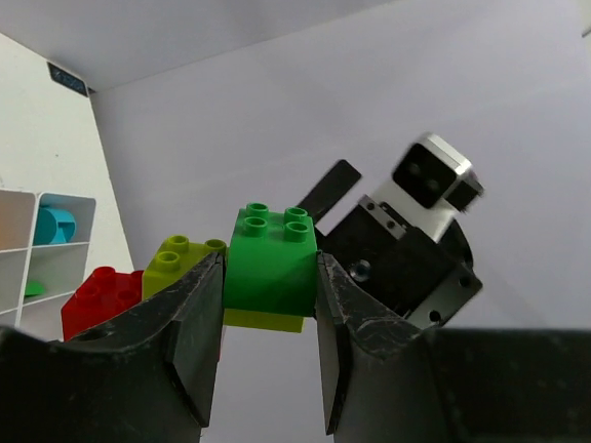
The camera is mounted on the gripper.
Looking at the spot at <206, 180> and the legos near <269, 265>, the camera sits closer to the legos near <269, 265>.
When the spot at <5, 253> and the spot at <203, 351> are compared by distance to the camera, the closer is the spot at <203, 351>.
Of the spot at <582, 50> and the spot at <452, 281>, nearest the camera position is the spot at <452, 281>.
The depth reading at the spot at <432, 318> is 26.0cm.
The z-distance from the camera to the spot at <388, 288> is 28.1cm.
